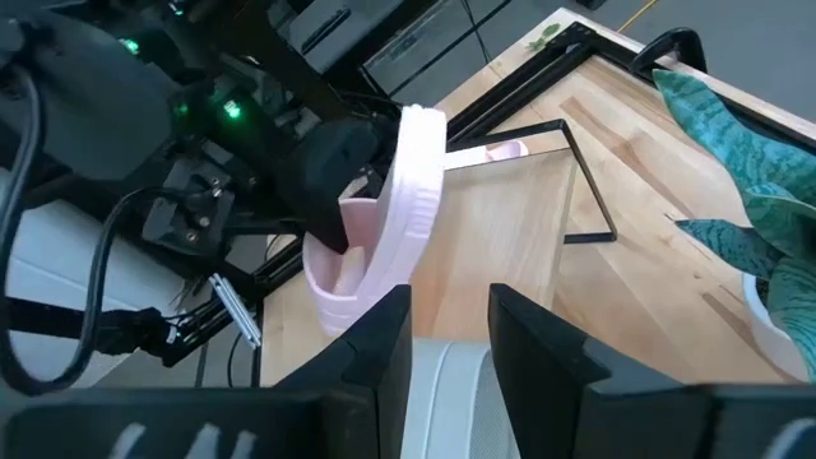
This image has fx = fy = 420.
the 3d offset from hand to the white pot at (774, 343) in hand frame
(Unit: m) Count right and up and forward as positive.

[0.242, -0.121, 0.148]

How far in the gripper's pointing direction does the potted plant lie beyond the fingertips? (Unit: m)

0.123

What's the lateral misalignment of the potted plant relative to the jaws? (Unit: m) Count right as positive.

0.194

